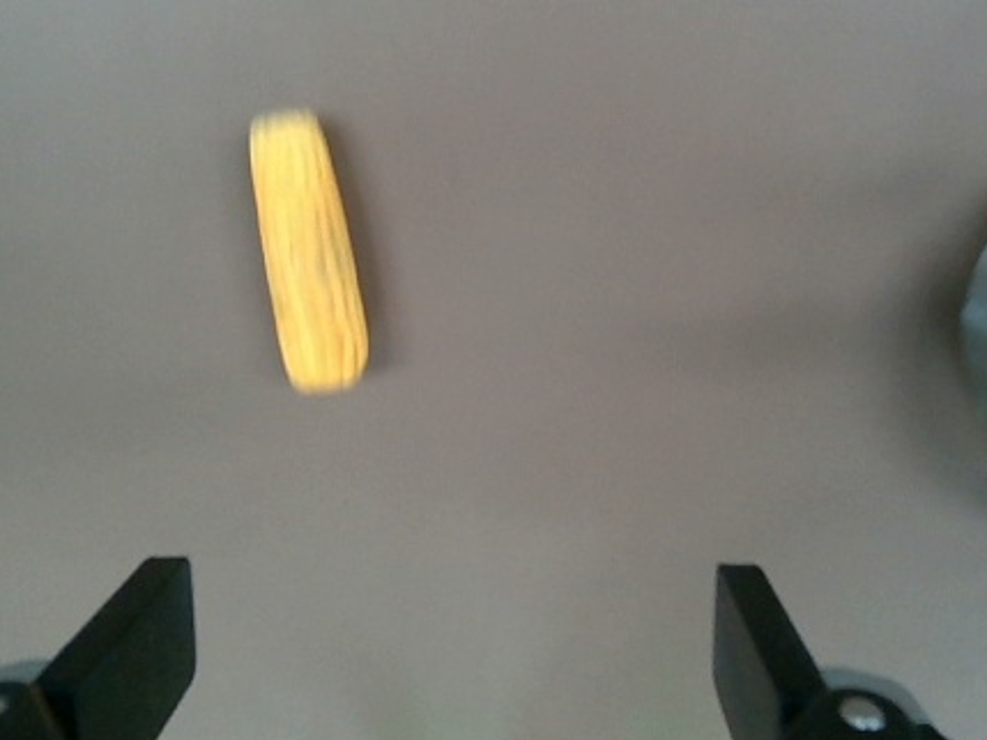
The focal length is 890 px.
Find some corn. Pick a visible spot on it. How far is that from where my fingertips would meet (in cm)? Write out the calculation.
Where the fingertips would meet: pixel (462, 584), depth ≈ 16.4 cm
Corn: pixel (297, 201), depth ≈ 47.7 cm
Forward = object depth − fingertip depth = 47.7 − 16.4 = 31.3 cm
Right of the fingertips ≈ -10.9 cm
Down from the fingertips ≈ -9.2 cm
Total distance = √(forward² + right² + down²) = √(31.3² + (-10.9)² + (-9.2)²) = 34.4 cm
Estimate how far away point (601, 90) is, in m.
0.504
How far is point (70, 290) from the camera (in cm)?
53.5
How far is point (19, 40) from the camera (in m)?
0.498
